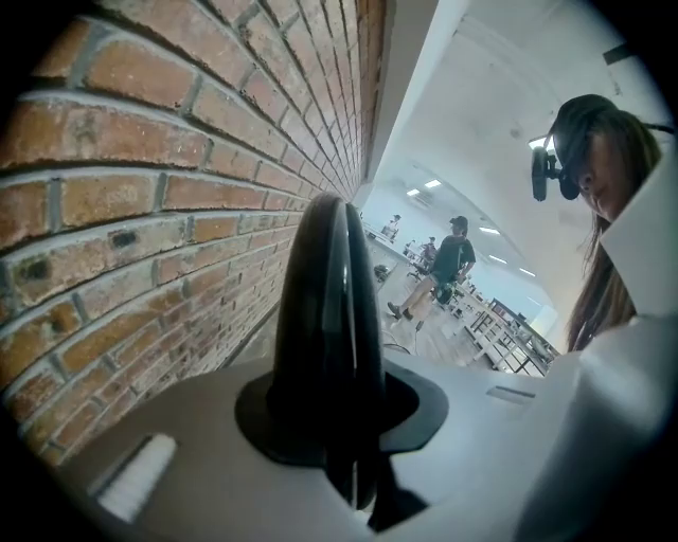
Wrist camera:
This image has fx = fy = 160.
**Tell me the distance between the camera and point 462,343. Round it.**
2.5 m

**how far away is point 239,237 from the camera in this shot
Round it.**
0.3 m

**Need depth of point 237,345 from the camera. Round it.**
0.7 m

**Point 373,210 is how far from the camera? Round it.**
4.4 m

